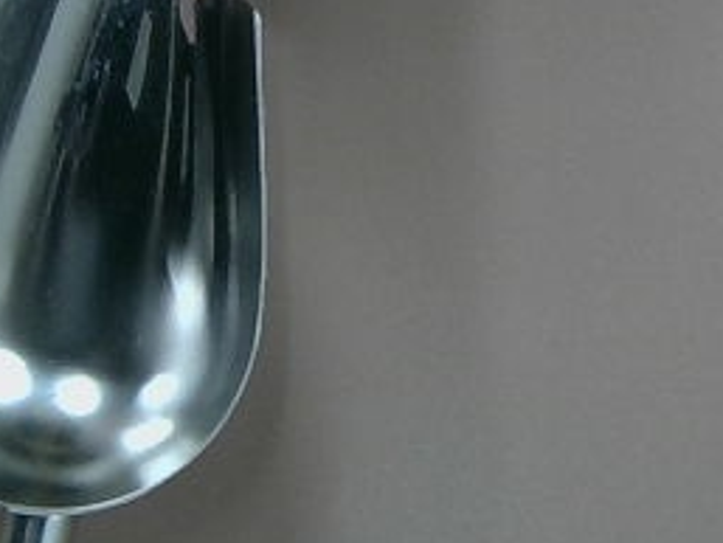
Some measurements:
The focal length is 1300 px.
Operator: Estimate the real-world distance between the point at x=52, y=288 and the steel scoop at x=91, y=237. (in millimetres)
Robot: 16 millimetres
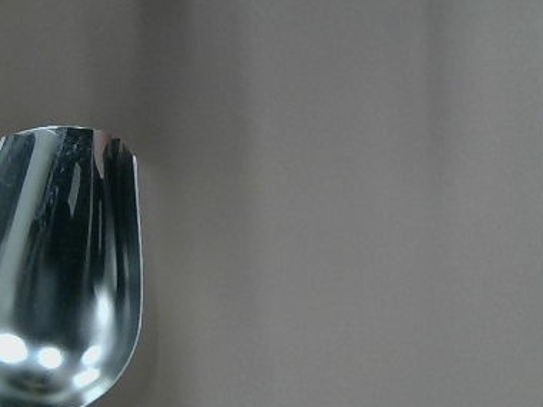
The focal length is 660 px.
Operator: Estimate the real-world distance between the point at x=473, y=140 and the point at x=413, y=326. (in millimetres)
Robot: 104 millimetres
